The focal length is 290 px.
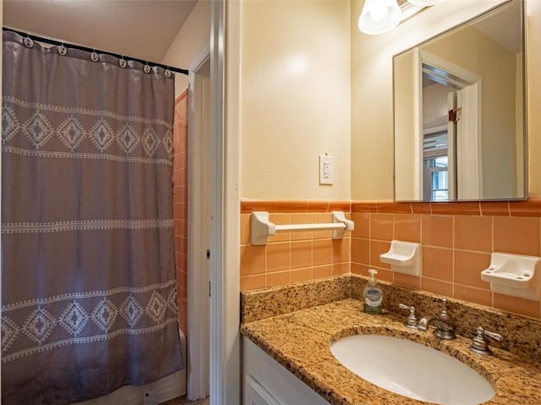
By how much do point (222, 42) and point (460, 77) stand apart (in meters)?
0.74

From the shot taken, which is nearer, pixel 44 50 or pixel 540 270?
pixel 540 270

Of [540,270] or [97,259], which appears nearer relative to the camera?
[540,270]

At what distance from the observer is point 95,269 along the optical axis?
4.97 feet

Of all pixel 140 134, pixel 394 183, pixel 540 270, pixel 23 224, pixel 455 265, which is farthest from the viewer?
pixel 140 134

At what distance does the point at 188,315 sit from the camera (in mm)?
1752

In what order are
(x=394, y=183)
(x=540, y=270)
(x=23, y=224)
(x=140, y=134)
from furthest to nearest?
(x=140, y=134) → (x=23, y=224) → (x=394, y=183) → (x=540, y=270)

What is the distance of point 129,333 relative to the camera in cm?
160

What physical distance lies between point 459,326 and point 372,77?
90 cm

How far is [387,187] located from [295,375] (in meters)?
0.71

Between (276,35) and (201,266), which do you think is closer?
(276,35)

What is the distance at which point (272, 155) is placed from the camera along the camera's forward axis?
39.8 inches

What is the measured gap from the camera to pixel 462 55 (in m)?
0.88

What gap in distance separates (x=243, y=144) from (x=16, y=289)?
1303mm

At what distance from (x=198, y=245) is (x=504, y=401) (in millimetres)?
1445

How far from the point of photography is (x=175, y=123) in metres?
2.00

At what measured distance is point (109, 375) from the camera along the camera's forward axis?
154cm

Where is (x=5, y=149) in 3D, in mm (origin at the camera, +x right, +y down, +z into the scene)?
(-1197, -241, 1322)

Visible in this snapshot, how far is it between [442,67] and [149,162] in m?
1.45

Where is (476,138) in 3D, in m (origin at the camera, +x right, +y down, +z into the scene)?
(0.59, -0.19, 0.84)

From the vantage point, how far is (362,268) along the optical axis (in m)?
1.14

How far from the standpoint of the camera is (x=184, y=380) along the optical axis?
1790 mm

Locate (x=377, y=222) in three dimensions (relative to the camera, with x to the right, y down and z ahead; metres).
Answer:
(0.40, 0.08, 1.10)
